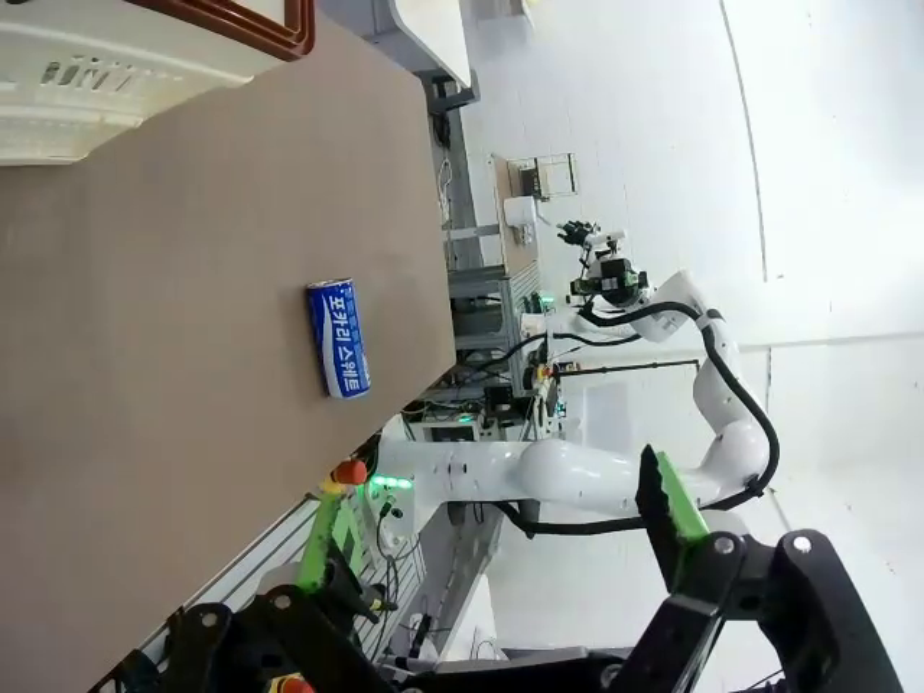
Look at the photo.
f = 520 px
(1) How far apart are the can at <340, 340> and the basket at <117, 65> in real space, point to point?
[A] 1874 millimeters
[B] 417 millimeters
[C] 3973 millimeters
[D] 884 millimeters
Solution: [B]
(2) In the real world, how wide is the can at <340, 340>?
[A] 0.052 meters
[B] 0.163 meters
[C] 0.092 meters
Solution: [A]
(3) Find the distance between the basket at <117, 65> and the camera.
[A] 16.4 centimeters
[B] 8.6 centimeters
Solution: [A]
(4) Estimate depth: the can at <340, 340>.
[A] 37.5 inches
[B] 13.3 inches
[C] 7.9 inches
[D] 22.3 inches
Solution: [D]
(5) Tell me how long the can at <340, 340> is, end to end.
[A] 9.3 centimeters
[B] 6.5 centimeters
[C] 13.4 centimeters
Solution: [C]
